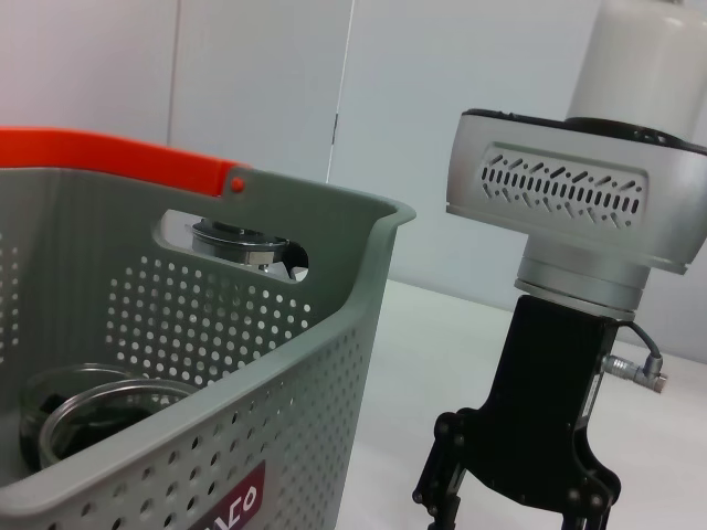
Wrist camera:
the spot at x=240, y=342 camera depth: 16.6 in
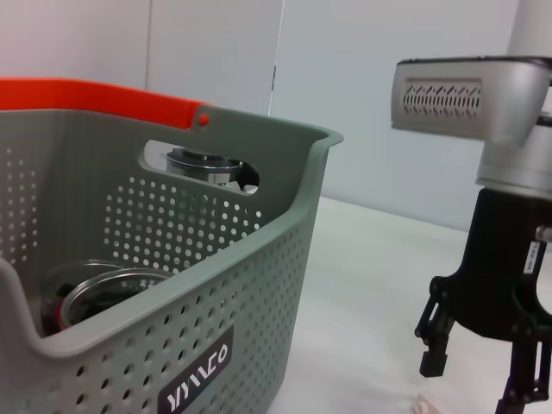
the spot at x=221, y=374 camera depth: 9.8 in
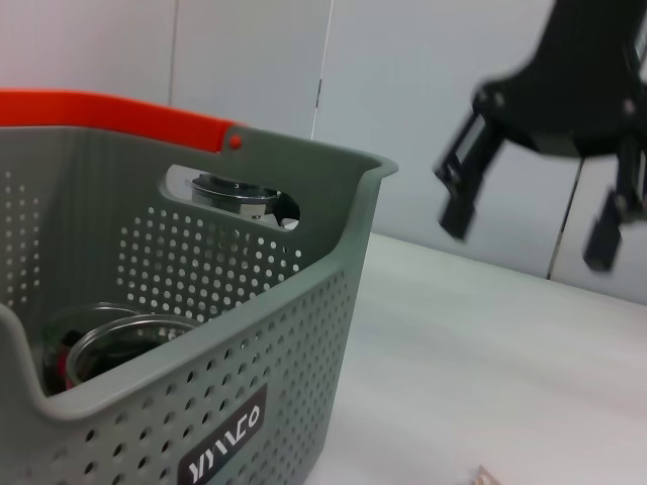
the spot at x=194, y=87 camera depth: 38.9 in
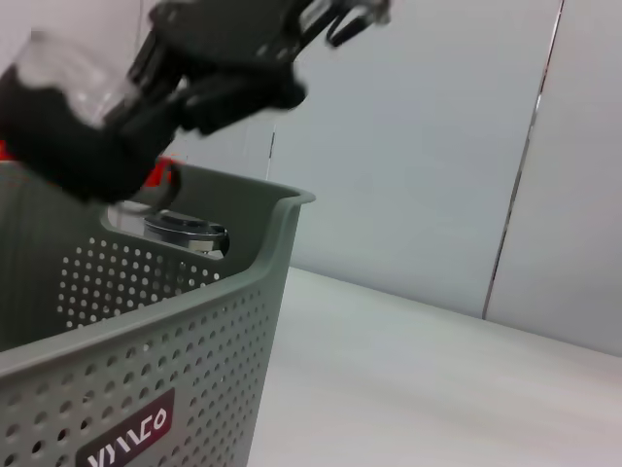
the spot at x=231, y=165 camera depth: 38.1 in
